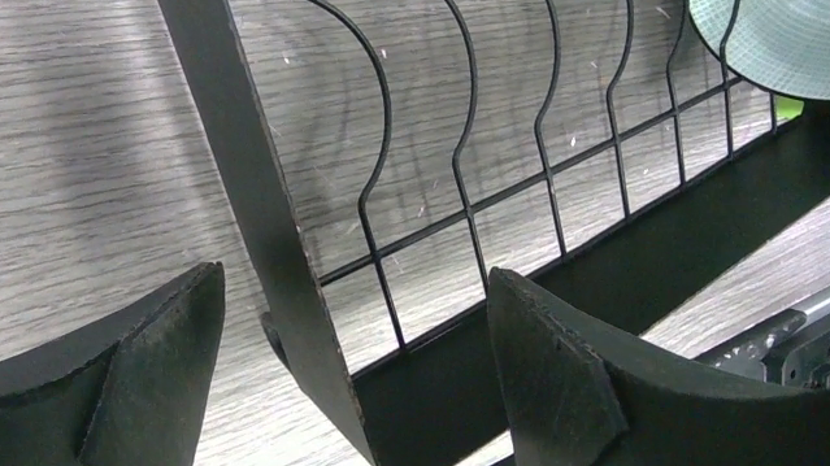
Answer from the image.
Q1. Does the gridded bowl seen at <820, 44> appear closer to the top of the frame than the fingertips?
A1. yes

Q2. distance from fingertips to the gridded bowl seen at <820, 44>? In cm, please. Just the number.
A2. 21.3

